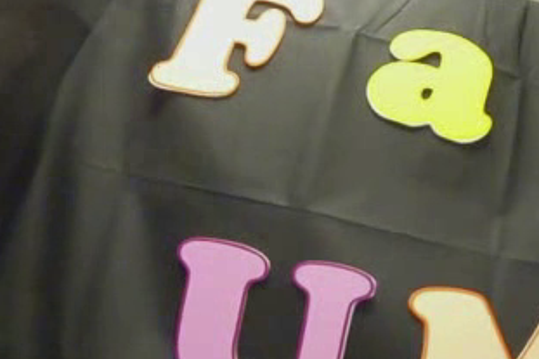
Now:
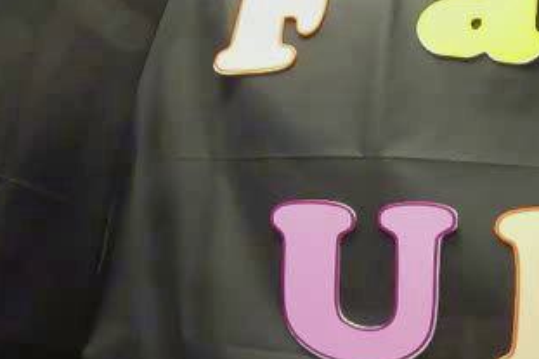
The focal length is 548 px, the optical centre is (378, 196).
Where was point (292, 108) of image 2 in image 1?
[223, 140]
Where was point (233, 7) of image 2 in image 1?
[183, 19]
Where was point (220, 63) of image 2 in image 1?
[157, 75]
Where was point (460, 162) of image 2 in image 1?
[384, 230]
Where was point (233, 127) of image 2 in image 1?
[154, 145]
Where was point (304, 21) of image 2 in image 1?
[254, 51]
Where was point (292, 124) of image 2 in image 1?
[219, 157]
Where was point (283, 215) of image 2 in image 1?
[192, 250]
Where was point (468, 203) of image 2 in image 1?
[387, 273]
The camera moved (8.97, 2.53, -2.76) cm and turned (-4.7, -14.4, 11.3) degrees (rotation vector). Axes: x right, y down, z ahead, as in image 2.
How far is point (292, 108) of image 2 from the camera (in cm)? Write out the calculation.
In image 1: (223, 140)
Lens distortion: too large to triangulate
Depth by eye ≈ 93.1 cm
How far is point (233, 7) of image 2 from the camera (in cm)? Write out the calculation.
In image 1: (183, 19)
Lens distortion: too large to triangulate
Depth by eye ≈ 103.6 cm
